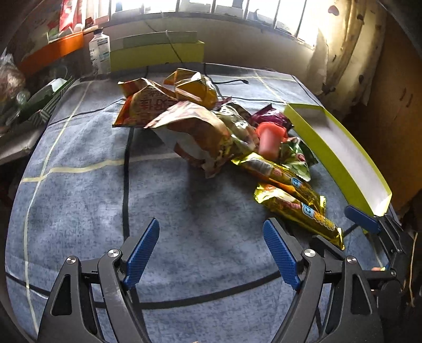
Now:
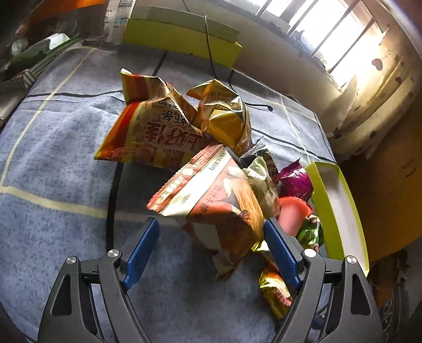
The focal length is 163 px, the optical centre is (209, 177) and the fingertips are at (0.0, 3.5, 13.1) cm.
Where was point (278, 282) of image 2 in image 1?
[275, 192]
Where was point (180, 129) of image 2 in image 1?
[161, 99]
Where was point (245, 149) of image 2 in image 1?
[215, 105]
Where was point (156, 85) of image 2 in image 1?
[141, 83]
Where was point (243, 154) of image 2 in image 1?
[213, 108]
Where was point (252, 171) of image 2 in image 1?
[219, 112]
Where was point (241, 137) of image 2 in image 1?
[206, 96]
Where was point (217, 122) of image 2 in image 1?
[183, 88]
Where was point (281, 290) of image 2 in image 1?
[282, 198]
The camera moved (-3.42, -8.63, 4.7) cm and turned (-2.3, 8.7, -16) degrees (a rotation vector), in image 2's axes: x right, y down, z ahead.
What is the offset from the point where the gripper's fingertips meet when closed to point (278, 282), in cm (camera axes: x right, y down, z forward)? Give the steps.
In image 1: (275, 192)
Lens distortion: too large to triangulate
Depth by eye ≈ 12.6 cm
Right of the camera ≈ 6.8 cm
Down from the camera ≈ 10.5 cm
Offset = (right, down, depth) − fingertips = (6.8, 10.5, 12.6) − (0.0, 3.5, 13.1) = (6.8, 7.0, -0.5) cm
Between the fingers? no
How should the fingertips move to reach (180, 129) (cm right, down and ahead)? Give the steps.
In image 1: (161, 99)
Lens distortion: too large to triangulate
Depth by eye ≈ 12.5 cm
Right of the camera ≈ -2.4 cm
Down from the camera ≈ -3.8 cm
Offset = (right, down, depth) − fingertips = (-2.4, -3.8, 12.5) − (0.0, 3.5, 13.1) = (-2.4, -7.3, -0.6) cm
Between the fingers? no
